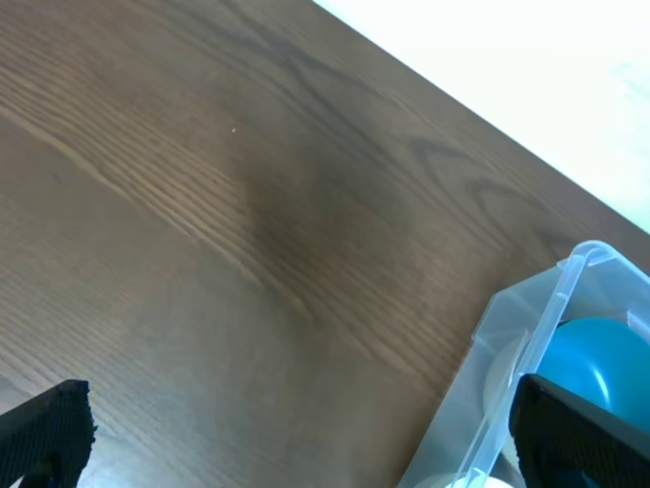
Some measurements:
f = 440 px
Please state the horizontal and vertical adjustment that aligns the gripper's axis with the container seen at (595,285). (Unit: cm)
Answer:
It's 28.3 centimeters right and 14.1 centimeters down in the gripper's frame.
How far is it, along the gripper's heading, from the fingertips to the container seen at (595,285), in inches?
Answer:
The container seen at (595,285) is 11.0 inches ahead.
